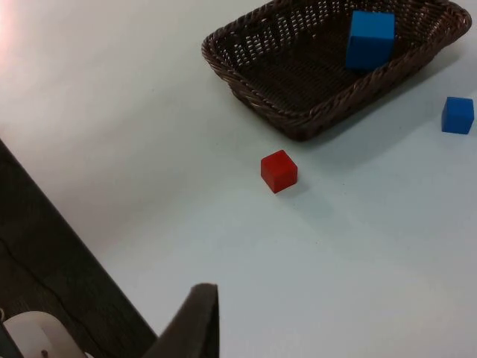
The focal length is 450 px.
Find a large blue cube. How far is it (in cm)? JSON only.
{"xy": [370, 40], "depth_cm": 53.9}
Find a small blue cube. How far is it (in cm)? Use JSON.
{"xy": [456, 115], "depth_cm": 50.4}
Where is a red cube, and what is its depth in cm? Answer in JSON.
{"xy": [279, 171], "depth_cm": 46.9}
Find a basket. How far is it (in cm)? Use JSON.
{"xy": [247, 86], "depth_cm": 50.9}
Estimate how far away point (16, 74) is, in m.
0.65
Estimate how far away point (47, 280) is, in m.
1.31
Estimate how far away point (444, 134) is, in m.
0.52
